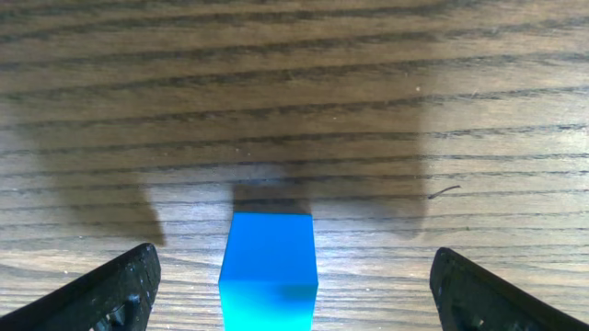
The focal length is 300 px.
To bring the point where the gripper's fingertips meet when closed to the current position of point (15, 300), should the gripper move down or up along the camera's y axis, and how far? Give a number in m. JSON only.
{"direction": "down", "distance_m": 0.023}

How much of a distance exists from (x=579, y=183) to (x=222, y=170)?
11.2cm

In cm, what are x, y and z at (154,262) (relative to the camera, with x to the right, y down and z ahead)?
(-4.4, 2.9, 9.4)

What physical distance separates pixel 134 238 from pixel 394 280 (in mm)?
99

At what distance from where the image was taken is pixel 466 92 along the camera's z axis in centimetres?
7.9

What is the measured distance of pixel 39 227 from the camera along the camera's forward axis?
0.328ft

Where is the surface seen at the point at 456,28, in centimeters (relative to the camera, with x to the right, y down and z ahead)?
(3.8, -3.3, 7.0)

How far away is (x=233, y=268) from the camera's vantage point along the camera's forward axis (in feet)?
0.258

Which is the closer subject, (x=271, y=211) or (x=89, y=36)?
(x=89, y=36)

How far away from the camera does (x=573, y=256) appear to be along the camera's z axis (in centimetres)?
11.5

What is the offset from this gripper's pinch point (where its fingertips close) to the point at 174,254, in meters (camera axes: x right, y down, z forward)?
(-0.043, 0.000, 0.009)

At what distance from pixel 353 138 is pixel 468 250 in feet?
0.220

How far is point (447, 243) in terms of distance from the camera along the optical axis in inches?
4.29

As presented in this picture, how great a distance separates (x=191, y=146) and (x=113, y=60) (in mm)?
28

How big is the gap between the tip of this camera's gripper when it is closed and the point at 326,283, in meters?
0.028

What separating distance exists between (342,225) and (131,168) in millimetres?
69

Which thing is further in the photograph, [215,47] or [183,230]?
[183,230]

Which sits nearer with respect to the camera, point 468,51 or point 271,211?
point 468,51

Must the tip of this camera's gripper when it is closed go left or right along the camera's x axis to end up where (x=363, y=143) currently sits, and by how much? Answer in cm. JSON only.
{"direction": "right", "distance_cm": 2.0}

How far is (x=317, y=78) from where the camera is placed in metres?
0.075

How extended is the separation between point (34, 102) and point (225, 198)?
0.056 metres

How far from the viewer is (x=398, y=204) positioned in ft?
0.323

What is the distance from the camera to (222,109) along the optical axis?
0.260 ft

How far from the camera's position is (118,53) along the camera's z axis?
7.1cm

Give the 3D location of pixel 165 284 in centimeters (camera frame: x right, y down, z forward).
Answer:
(-5.0, 4.5, 11.8)
